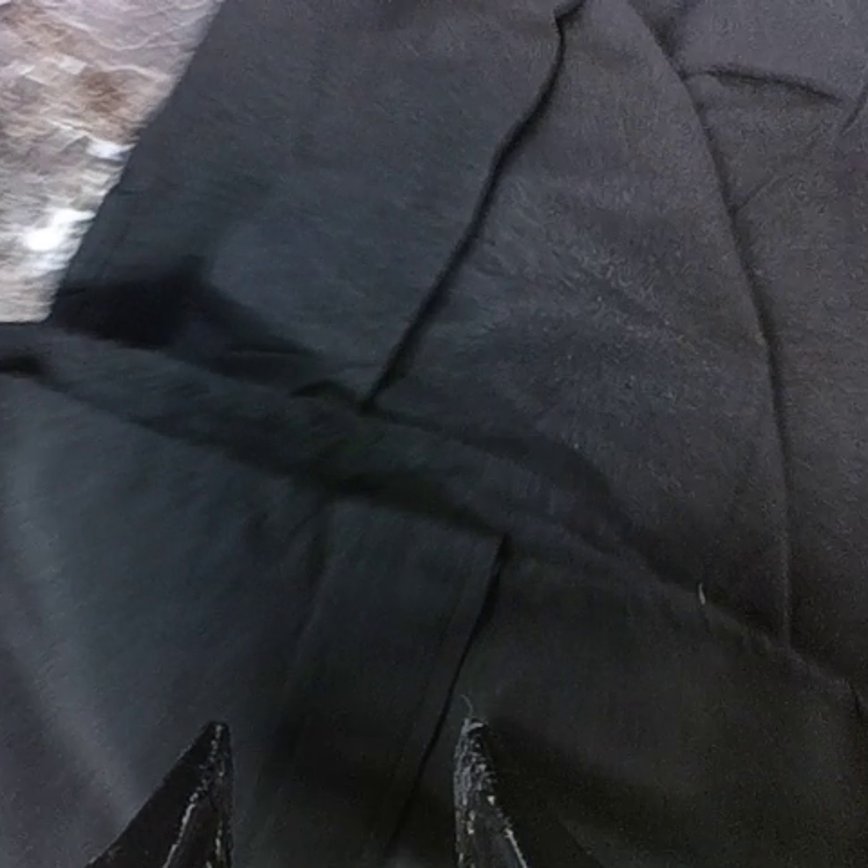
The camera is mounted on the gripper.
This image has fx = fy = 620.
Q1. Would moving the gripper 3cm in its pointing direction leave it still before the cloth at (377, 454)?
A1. yes

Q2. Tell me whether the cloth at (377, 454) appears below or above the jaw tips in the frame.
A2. above

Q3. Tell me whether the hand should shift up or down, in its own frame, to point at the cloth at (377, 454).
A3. up

